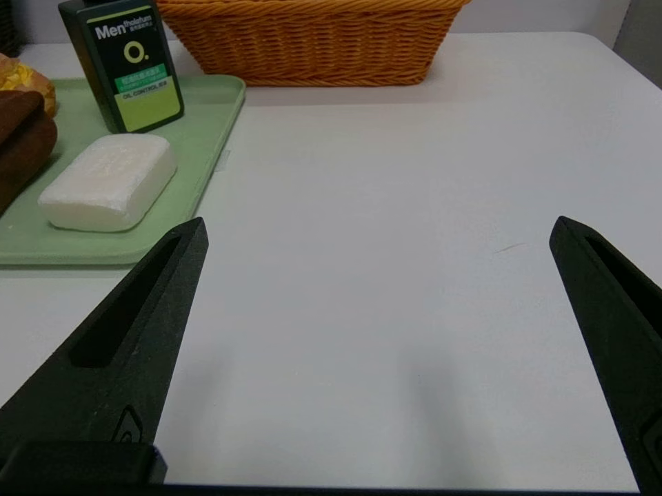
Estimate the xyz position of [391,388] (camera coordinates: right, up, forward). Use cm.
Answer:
(2.8, -6.4, 20.2)

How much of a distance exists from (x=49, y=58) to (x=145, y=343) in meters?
0.582

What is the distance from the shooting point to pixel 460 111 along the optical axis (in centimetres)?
39.4

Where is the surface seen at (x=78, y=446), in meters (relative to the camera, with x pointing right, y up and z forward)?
(-0.032, -0.026, 0.057)

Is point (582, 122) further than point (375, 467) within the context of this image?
Yes

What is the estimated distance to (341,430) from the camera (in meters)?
0.189

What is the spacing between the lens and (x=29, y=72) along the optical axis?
39.1 cm

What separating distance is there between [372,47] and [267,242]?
241mm

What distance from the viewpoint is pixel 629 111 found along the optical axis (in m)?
0.388

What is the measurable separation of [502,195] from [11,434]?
298 mm

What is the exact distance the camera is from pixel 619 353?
84 mm

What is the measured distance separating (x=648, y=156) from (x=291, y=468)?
341 mm

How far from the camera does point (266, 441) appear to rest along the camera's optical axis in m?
0.187

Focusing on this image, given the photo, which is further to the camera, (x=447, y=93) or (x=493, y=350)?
(x=447, y=93)

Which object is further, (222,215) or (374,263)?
(222,215)

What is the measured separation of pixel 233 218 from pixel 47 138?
16.5 cm

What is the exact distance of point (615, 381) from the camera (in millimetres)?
85

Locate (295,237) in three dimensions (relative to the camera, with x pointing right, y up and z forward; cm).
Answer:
(-2.2, 0.7, 28.0)

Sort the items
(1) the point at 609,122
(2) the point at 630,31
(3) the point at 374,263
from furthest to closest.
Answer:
(2) the point at 630,31, (1) the point at 609,122, (3) the point at 374,263

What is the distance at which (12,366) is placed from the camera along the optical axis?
0.714 feet

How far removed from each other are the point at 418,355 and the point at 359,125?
0.750 ft

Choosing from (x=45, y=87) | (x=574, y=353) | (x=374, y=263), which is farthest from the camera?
(x=45, y=87)

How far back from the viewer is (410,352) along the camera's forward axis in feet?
0.709
